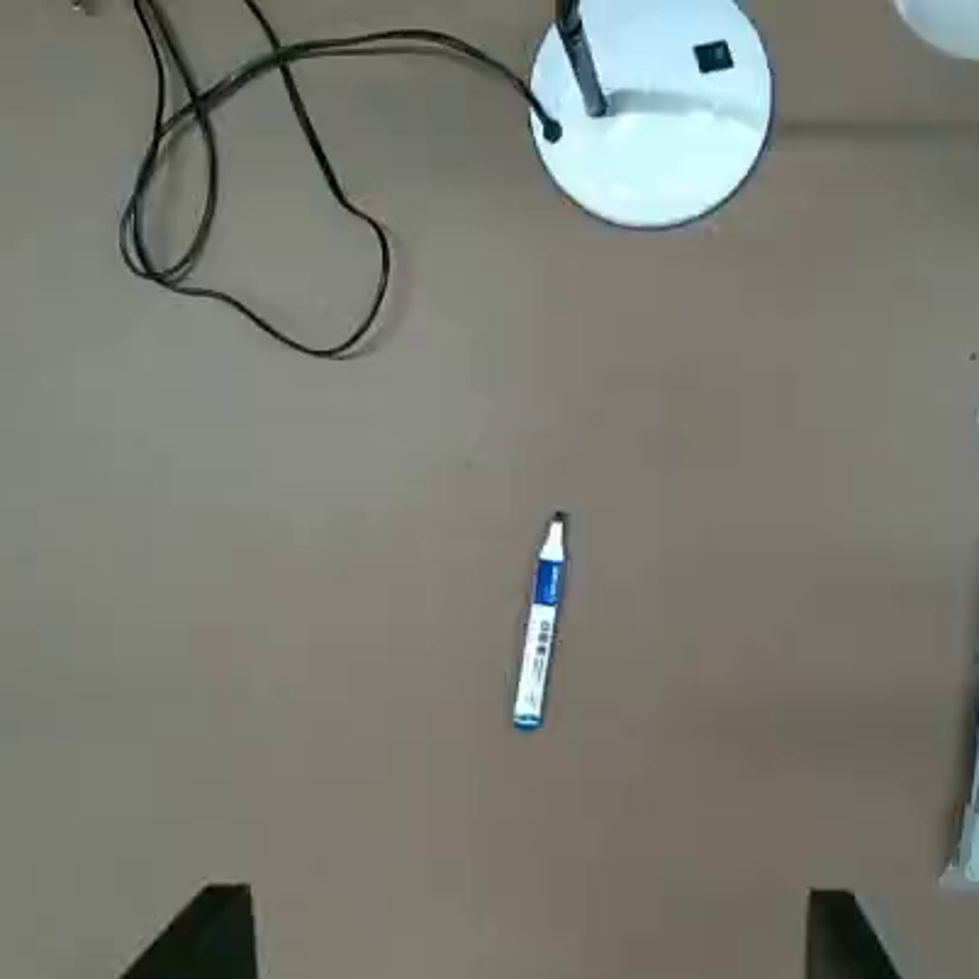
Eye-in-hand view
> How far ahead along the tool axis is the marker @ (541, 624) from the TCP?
0.424 m along the approach axis.
